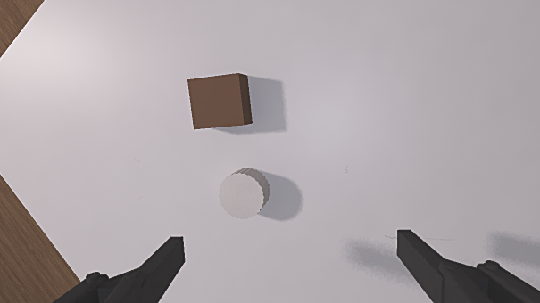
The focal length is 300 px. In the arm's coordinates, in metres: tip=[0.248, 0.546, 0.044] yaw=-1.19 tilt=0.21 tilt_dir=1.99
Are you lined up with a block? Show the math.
Block: pixel (220, 101)
Going straight down, the gripper lands at: (304, 211)
Gap right in the image ≈ -0.048 m
Gap up in the image ≈ 0.075 m
Image right, in the arm's axes = (cos(yaw), sin(yaw)) = (cos(-1.19), sin(-1.19)) = (0.372, -0.928)
Image up, in the arm's axes = (-sin(yaw), cos(yaw)) = (0.928, 0.372)
Move = gap right × image right + gap up × image up = -0.048 × (0.372, -0.928) + 0.075 × (0.928, 0.372) = (0.052, 0.072) m
Target = tip + move = (0.248, 0.546) + (0.052, 0.072) = (0.300, 0.618) m
Distance to move = √(0.052² + 0.072²) = 0.089 m
Lined up (within 0.02 m)? 0.089 ≥ 0.02, so no
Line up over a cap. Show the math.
Cap: pixel (244, 193)
Going straight down, the gripper lands at: (304, 211)
Gap right in the image ≈ -0.036 m
Gap up in the image ≈ 0.017 m
Image right, in the arm's axes = (cos(yaw), sin(yaw)) = (cos(-1.19), sin(-1.19)) = (0.372, -0.928)
Image up, in the arm's axes = (-sin(yaw), cos(yaw)) = (0.928, 0.372)
Move = gap right × image right + gap up × image up = -0.036 × (0.372, -0.928) + 0.017 × (0.928, 0.372) = (0.002, 0.040) m
Target = tip + move = (0.248, 0.546) + (0.002, 0.040) = (0.250, 0.586) m
Distance to move = √(0.002² + 0.040²) = 0.040 m
Lined up to begin with (within 0.02 m)? 0.040 ≥ 0.02, so no
